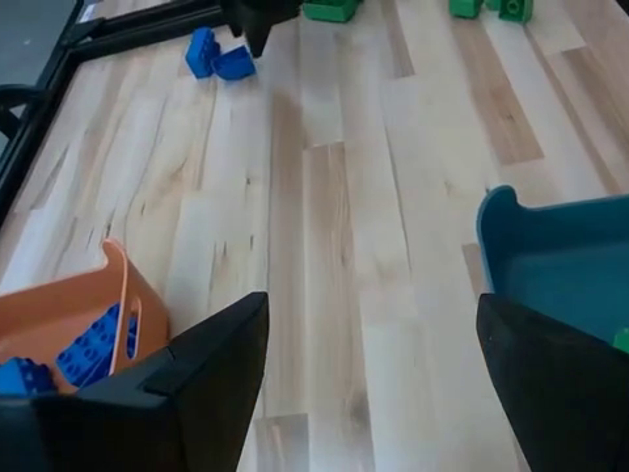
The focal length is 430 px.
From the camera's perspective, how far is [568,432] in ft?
0.227

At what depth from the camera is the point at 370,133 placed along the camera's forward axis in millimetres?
438

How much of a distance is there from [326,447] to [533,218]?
0.695 feet

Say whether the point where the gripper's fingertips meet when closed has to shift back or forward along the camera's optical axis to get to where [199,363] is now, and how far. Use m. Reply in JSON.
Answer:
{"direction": "back", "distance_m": 0.040}

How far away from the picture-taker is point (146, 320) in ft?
1.070

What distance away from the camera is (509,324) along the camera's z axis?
0.087 meters

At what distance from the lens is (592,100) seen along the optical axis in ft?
1.270

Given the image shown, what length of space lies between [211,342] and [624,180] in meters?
0.381

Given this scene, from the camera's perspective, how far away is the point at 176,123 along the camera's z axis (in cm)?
53.3

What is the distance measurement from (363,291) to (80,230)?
32.4 centimetres

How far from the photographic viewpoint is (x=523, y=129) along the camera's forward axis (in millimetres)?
390

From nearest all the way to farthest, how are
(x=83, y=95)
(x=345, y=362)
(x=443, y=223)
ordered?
1. (x=345, y=362)
2. (x=443, y=223)
3. (x=83, y=95)

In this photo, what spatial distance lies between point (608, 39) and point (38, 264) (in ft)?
2.111

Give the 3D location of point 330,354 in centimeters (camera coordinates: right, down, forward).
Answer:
(1.3, 8.9, 31.9)

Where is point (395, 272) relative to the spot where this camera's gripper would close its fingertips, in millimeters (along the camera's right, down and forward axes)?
(50, 9, 234)

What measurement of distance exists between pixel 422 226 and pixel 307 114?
203 millimetres

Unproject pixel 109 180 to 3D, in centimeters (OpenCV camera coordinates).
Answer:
(-23.8, -6.5, 50.6)

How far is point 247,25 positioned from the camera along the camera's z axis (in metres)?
0.471

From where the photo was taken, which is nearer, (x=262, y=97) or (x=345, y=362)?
(x=345, y=362)

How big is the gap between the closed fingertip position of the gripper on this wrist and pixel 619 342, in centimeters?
21.2

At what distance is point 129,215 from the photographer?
0.462m

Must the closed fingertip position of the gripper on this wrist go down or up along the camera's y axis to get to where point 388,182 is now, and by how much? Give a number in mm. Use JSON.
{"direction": "up", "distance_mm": 70}

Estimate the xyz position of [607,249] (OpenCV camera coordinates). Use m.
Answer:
(0.217, 0.010, 0.300)

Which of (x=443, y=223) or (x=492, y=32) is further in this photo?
(x=492, y=32)

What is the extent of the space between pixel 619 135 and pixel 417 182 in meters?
0.182

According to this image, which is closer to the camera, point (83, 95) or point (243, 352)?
point (243, 352)

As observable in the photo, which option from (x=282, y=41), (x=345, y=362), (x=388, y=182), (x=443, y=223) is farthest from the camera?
(x=282, y=41)
